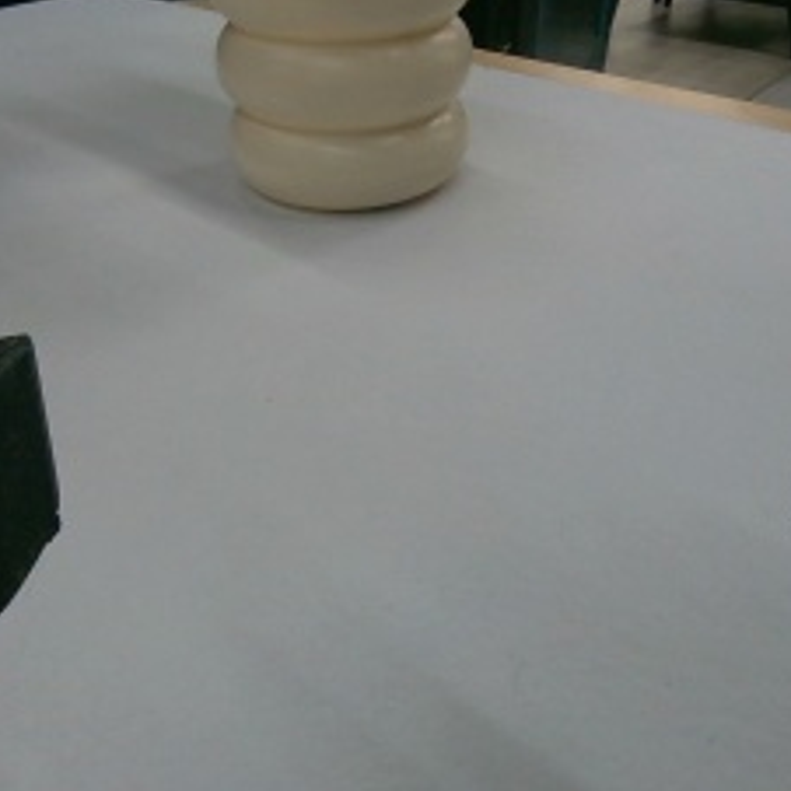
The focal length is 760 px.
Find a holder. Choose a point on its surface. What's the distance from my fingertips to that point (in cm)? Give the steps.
Where the fingertips would meet: at (432, 432), depth: about 11.2 cm
Holder: at (341, 103), depth: about 28.6 cm
Forward = object depth - fingertip depth = 28.6 - 11.2 = 17.4 cm
Right of the fingertips: about -2.0 cm
Down from the fingertips: about -11.1 cm
Straight-line distance = sqrt(forward^2 + right^2 + down^2) = sqrt(17.4^2 + (-2.0)^2 + (-11.1)^2) = 20.7 cm
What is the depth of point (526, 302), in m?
0.257
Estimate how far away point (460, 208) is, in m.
0.315
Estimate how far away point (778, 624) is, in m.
0.156
